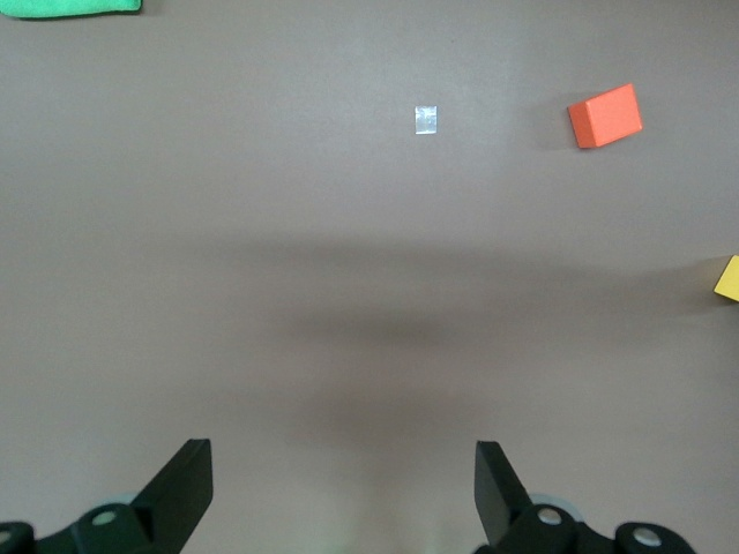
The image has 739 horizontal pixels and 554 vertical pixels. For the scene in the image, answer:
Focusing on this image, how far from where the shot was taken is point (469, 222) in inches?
21.14

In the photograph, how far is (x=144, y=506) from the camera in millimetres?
114

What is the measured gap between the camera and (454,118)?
0.503 metres

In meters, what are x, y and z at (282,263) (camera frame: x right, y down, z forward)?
(-0.113, -0.023, 0.559)

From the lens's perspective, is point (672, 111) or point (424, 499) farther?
point (424, 499)

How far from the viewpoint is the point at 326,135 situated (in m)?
0.513

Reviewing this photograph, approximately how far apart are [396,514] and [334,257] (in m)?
0.402

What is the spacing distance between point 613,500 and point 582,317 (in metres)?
0.295

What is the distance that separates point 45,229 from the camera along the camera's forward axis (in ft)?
1.821

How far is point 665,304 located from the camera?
559mm

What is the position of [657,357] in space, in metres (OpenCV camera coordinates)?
(0.371, 0.098, 0.579)

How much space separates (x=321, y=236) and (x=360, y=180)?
0.082 meters

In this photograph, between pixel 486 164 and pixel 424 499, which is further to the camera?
pixel 424 499

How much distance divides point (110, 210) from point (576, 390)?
642 mm

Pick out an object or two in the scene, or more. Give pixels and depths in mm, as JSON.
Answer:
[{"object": "table", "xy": [344, 486], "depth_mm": 653}]

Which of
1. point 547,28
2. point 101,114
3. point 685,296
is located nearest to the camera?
point 547,28

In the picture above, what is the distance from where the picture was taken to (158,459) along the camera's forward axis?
650 millimetres

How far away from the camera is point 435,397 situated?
605 mm
